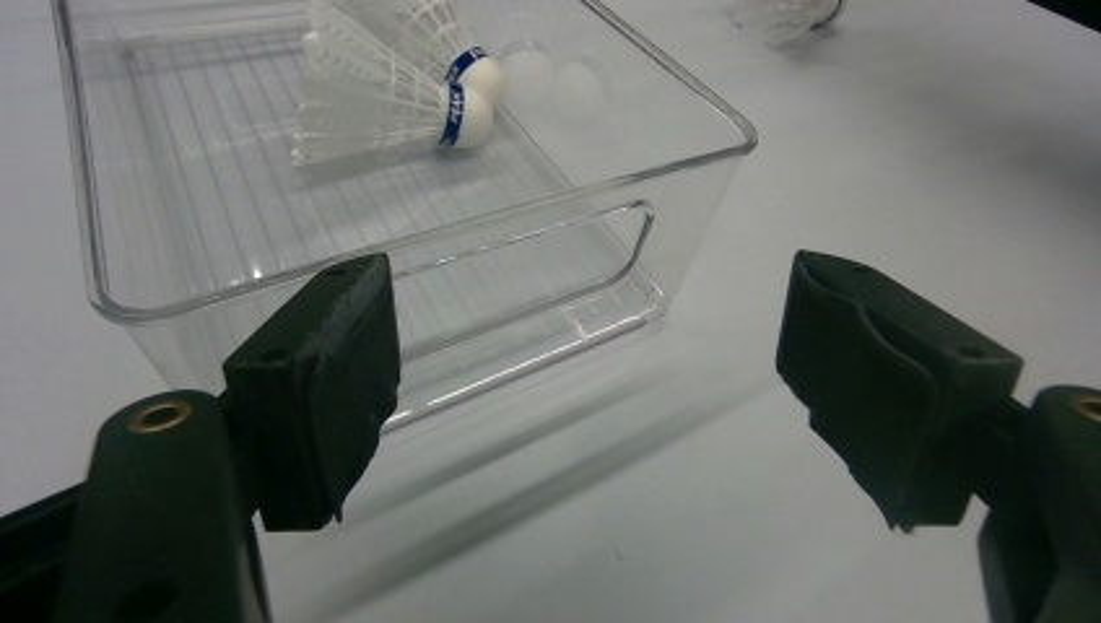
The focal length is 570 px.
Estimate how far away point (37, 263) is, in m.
0.19
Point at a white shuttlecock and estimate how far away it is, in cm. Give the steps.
Position in the image: (377, 107)
Edge pixels: (302, 92), (476, 92)
Apparent size = 476 - 302 = 174 px
Physical size ≈ 7.0 cm
Depth = focal length × physical size / apparent size = 570 × 7.0 / 174 = 22.9 cm
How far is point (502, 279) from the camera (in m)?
0.21
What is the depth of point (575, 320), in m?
0.20
